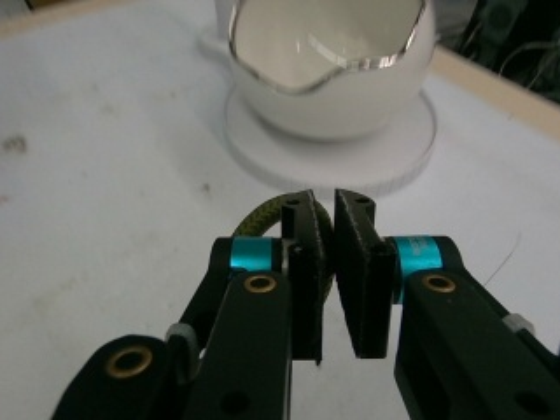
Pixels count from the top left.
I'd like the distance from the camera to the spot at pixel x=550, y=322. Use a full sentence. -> From the lens, the spot at pixel x=550, y=322 is about 8.0 in away.
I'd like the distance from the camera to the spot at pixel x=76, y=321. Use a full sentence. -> From the lens, the spot at pixel x=76, y=321 is about 8.0 in away.
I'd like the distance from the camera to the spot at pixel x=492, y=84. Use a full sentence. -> From the lens, the spot at pixel x=492, y=84 is about 14.0 in away.
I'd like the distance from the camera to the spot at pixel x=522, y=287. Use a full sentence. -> From the lens, the spot at pixel x=522, y=287 is about 8.5 in away.
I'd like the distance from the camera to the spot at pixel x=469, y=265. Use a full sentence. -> From the lens, the spot at pixel x=469, y=265 is about 8.9 in away.
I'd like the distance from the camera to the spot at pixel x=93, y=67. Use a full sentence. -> From the lens, the spot at pixel x=93, y=67 is about 14.2 in away.
